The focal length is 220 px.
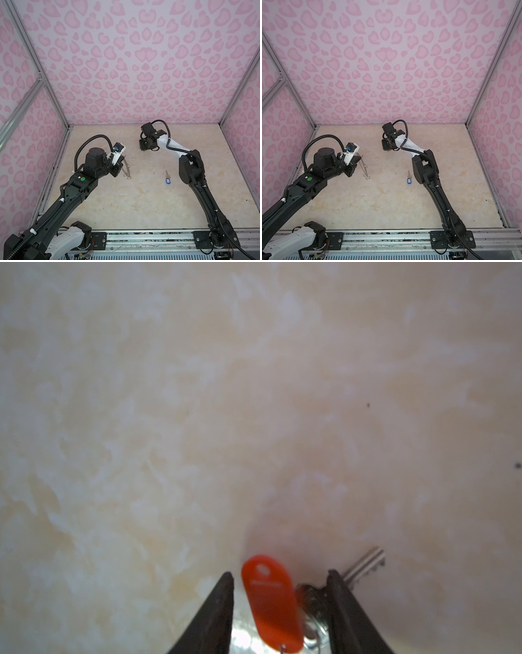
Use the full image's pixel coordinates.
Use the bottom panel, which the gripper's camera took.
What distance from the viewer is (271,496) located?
0.102 m

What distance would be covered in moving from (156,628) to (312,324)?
0.158m

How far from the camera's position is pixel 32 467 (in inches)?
5.35

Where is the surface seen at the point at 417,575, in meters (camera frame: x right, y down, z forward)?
(0.065, 0.046, 0.086)

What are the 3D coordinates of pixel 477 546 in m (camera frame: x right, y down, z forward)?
(0.087, 0.033, 0.081)

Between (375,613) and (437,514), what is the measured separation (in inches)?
1.87

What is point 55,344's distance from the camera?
0.133 m

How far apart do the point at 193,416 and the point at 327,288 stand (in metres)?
0.083

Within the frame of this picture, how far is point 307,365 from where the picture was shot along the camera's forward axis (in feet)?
0.323

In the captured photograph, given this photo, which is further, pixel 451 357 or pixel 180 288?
pixel 180 288

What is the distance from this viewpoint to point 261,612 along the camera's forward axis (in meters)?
0.097

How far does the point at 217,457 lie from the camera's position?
10.8 centimetres

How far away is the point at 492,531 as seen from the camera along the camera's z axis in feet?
0.261

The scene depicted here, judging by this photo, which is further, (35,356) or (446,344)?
(35,356)

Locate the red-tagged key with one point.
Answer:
(271, 601)

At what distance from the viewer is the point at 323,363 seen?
9.7 centimetres

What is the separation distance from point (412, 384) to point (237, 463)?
3.28 inches

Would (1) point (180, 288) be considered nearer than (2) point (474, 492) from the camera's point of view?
No
